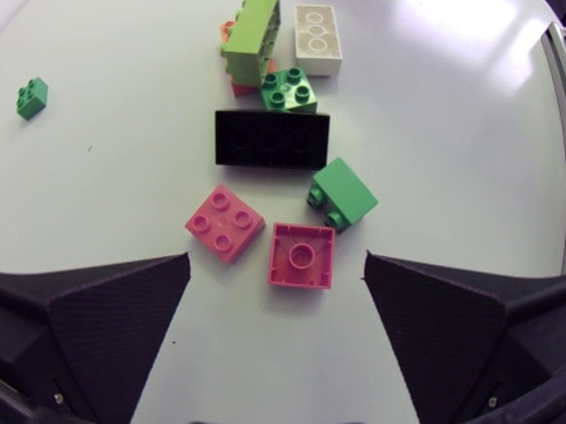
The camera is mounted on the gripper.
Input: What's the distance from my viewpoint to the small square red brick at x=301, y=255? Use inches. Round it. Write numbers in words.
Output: Six inches
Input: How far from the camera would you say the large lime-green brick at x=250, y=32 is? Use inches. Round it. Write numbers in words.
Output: Five inches
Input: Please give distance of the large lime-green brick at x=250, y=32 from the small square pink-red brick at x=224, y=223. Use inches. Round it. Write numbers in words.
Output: Four inches
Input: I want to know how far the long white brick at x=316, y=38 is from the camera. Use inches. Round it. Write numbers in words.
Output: Seven inches
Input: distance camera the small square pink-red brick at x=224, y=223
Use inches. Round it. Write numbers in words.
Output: Six inches
